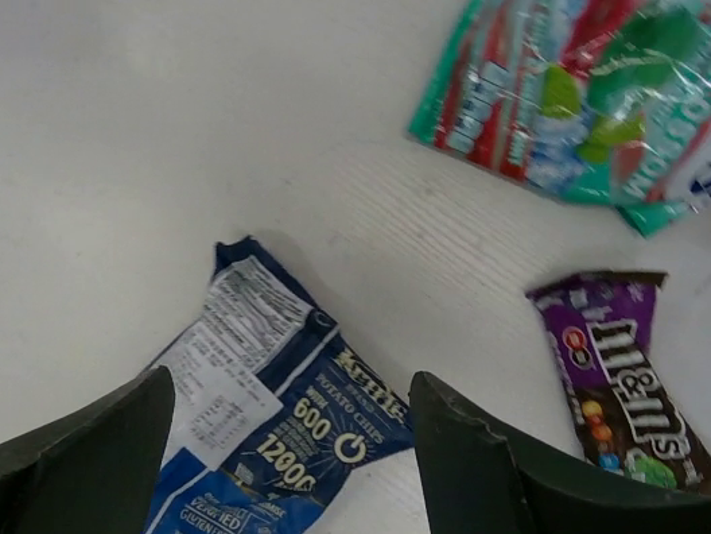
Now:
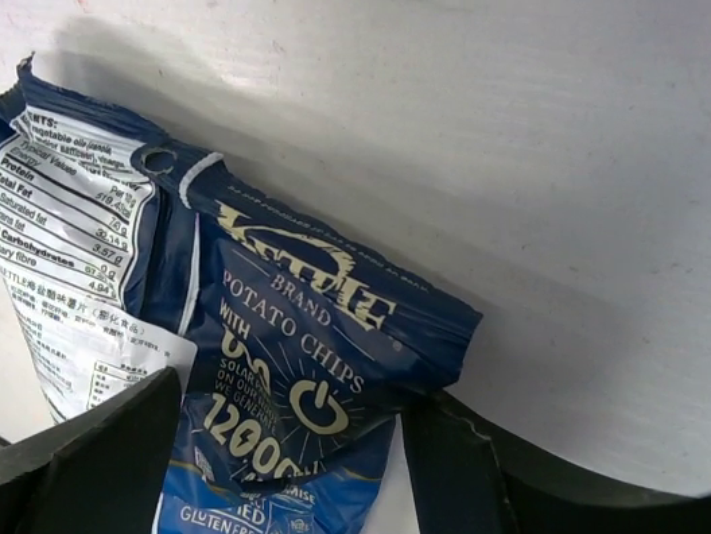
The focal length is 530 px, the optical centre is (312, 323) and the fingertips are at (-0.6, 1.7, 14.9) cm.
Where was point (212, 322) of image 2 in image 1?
[293, 396]
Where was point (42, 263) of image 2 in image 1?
[225, 335]
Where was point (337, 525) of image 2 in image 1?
[289, 533]
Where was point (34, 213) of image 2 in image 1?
[236, 310]
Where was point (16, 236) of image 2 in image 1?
[220, 317]
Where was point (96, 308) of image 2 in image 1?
[240, 368]
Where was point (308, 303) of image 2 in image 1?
[363, 400]
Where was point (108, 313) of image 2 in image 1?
[244, 373]
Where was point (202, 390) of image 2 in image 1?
[265, 430]
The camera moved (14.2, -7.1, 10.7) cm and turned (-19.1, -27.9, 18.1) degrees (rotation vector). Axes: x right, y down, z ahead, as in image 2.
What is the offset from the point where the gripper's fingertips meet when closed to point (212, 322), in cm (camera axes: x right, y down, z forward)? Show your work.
Same point in image 1: (293, 396)
Lens distortion: small
Corrected for the turn = (293, 396) rotated by (19.1, 27.9, -18.1) degrees = (565, 172)
Parallax in x = 565 - 212 = 353 px
Pixels from centre = 565 - 312 = 253 px
Depth = (focal length * move right - pixels from centre * move ahead) / parallax = (530 * 14.2 - 253 * 10.7) / 353 = (7526 - 2707.1) / 353 = 4818.9 / 353 = 13.7 cm
Right of the camera = (x - centre x) * depth / focal length = (212 - 312) * 13.7 / 530 = -2.6 cm
Down from the camera = (y - centre y) * depth / focal length = (322 - 323) * 13.7 / 530 = 0.0 cm
Offset = (right, down, depth) - fingertips = (-2.6, 0.0, 13.7) - (-0.6, 1.7, 14.9) = (-2.0, -1.7, -1.2) cm
Between the fingers? no
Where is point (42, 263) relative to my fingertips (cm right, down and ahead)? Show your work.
Same point in image 1: (225, 335)
Lens distortion: small
Corrected for the turn = (225, 335) rotated by (19.1, 27.9, -18.1) degrees = (468, 134)
Parallax in x = 468 - 42 = 426 px
Pixels from centre = 468 - 312 = 156 px
Depth = (focal length * move right - pixels from centre * move ahead) / parallax = (530 * 14.2 - 156 * 10.7) / 426 = (7526 - 1669.2) / 426 = 5856.8 / 426 = 13.7 cm
Right of the camera = (x - centre x) * depth / focal length = (42 - 312) * 13.7 / 530 = -7.0 cm
Down from the camera = (y - centre y) * depth / focal length = (263 - 323) * 13.7 / 530 = -1.6 cm
Offset = (right, down, depth) - fingertips = (-7.0, -1.6, 13.7) - (-0.6, 1.7, 14.9) = (-6.4, -3.3, -1.2) cm
Between the fingers? no
